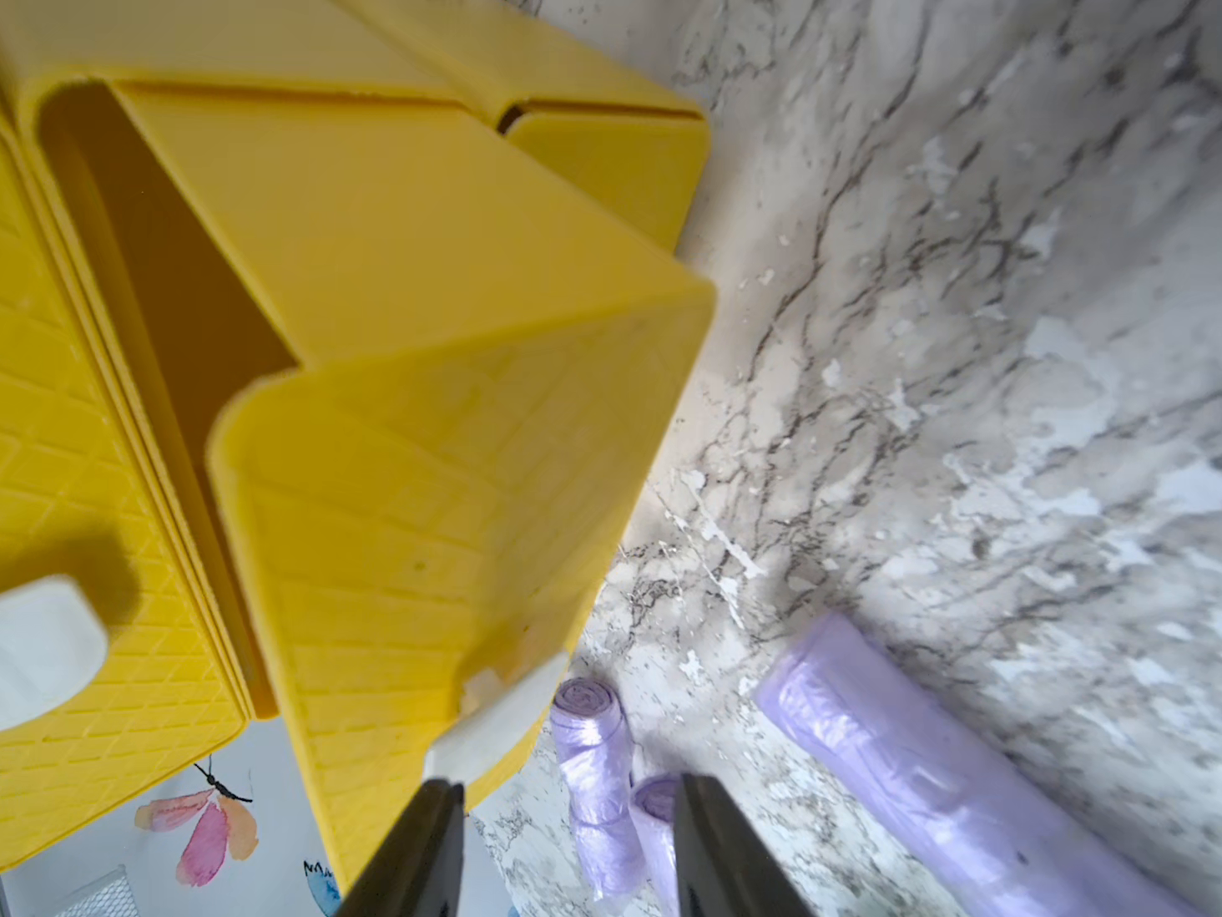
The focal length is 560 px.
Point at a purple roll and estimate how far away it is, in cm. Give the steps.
Pixel: (590, 733)
Edges: (570, 793), (630, 780)
Span in the image = √((630 − 570)² + (793 − 780)²) = 61 px
True span ≈ 3.2 cm
Distance from the camera = focal length × true span / span in the image = 560 × 3.2 / 61 = 29.4 cm
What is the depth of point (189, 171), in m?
0.067
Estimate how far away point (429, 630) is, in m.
0.093
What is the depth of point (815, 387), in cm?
16.1
